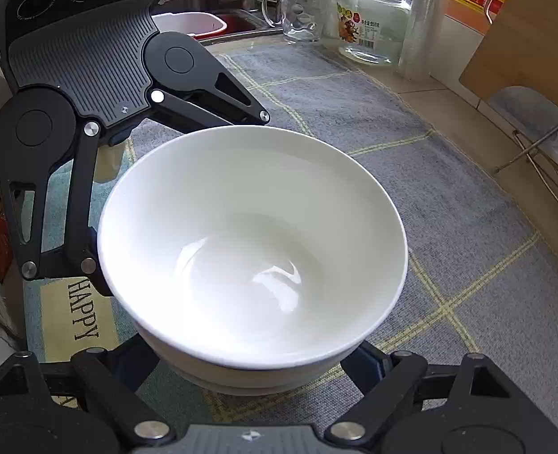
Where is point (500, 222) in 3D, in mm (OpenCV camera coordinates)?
(200, -9, 251)

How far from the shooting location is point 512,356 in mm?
174

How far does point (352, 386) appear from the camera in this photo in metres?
0.162

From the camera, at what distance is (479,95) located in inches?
11.58

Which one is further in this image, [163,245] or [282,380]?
[163,245]

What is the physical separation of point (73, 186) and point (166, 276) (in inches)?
2.28

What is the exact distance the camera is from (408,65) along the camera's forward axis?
1.331ft

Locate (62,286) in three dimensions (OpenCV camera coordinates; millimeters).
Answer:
(-146, 38, 189)

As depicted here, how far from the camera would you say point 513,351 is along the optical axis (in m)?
0.176

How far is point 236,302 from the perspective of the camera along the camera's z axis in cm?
13.1

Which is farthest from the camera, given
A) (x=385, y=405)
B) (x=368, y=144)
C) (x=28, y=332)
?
(x=368, y=144)

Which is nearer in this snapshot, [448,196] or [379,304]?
[379,304]

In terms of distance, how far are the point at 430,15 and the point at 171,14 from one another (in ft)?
1.669

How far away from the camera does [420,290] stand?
8.01 inches

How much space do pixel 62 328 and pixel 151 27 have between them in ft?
0.613

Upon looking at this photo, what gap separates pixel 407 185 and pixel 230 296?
0.197 metres

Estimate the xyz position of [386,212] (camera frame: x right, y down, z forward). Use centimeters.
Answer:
(4.0, -0.6, 12.0)

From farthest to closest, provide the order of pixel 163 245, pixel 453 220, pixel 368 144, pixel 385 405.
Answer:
1. pixel 368 144
2. pixel 453 220
3. pixel 163 245
4. pixel 385 405

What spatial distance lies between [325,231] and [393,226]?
0.109 ft

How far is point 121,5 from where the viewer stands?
0.129m

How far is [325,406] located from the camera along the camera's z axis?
0.509 feet

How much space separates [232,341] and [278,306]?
0.079ft

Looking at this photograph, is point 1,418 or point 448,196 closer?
point 1,418
